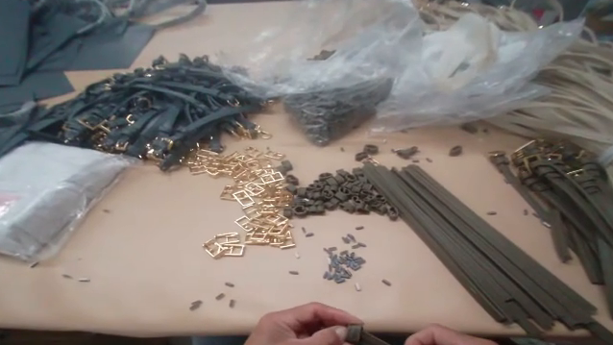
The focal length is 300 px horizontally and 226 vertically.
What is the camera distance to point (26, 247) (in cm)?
34.6

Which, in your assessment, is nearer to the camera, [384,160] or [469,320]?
[469,320]

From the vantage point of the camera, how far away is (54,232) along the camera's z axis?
38.1cm

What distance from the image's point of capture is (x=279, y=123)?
578 millimetres

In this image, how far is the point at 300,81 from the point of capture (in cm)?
48.9

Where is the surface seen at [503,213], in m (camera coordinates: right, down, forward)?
(0.244, 0.065, 0.367)

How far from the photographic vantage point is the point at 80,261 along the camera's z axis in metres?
0.343

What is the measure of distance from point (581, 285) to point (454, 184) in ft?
0.681

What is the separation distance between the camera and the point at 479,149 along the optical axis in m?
0.482

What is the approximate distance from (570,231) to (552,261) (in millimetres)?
60

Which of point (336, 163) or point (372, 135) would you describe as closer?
point (336, 163)

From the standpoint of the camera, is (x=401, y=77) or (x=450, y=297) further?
(x=401, y=77)

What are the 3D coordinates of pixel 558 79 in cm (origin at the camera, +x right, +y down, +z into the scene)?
(36.7, -16.9, 50.4)

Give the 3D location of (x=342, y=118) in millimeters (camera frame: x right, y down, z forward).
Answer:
(56, -101, 515)

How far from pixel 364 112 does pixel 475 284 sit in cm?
38.2

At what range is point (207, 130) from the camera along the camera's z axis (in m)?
0.527

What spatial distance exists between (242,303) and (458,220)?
280 millimetres

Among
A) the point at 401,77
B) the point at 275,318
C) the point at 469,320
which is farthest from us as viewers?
the point at 401,77

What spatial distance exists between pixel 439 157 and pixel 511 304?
0.290 m

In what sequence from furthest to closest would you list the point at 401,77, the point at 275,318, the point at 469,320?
the point at 401,77 > the point at 469,320 > the point at 275,318

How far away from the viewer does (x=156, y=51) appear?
88.2 cm

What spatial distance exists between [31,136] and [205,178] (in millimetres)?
282

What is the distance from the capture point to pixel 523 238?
32.7 centimetres
